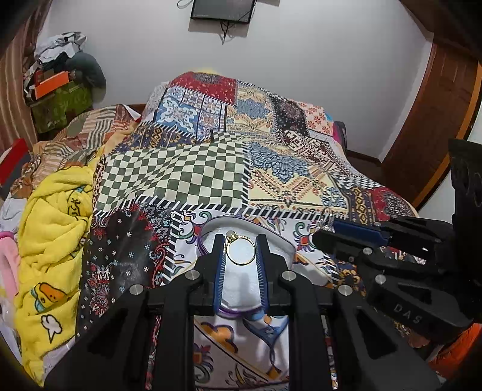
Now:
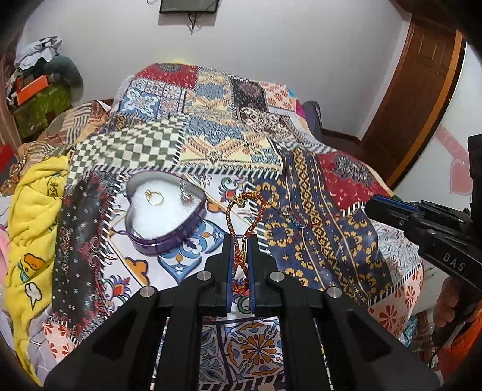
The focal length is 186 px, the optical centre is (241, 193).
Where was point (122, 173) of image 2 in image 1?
[178, 210]
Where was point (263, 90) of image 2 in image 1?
[302, 111]
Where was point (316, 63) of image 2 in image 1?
[344, 83]
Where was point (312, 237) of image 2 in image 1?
hidden
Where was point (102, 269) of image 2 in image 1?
hidden
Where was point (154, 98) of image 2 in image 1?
[193, 111]
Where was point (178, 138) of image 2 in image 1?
[244, 171]
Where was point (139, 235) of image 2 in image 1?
[226, 303]
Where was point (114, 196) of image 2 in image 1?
[173, 242]
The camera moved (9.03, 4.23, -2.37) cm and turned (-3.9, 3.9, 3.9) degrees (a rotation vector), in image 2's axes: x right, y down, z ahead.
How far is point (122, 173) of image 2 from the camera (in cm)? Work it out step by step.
Same point in image 1: (178, 210)
Lens distortion: too large to triangulate
Estimated depth ≈ 24.1 cm
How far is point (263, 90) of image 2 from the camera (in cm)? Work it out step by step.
Same point in image 1: (302, 111)
Lens distortion: too large to triangulate
Estimated depth ≈ 70.1 cm
